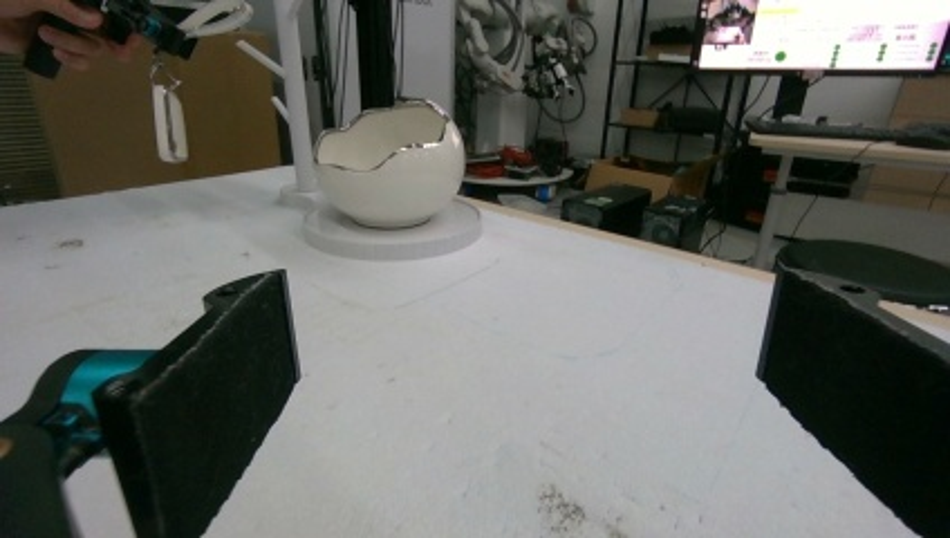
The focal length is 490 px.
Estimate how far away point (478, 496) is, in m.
0.183
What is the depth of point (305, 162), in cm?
53.9
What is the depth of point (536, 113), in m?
3.546
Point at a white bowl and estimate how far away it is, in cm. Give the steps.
Pixel: (399, 155)
Edges: (319, 185), (463, 150)
Apparent size = sqrt((463 - 319)^2 + (185 - 150)^2) = 148 px
True size ≈ 12.6 cm
Depth = focal length * true size / apparent size = 490 * 12.6 / 148 = 41.7 cm
